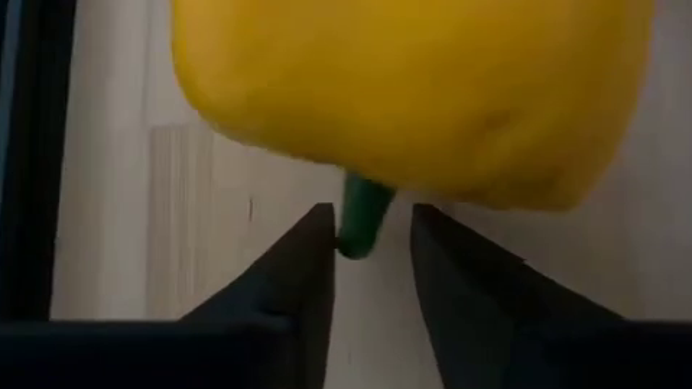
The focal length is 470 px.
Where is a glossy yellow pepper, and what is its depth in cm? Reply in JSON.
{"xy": [412, 13], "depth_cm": 5.4}
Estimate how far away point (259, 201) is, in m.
0.130
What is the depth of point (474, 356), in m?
0.072
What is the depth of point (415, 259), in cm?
10.4
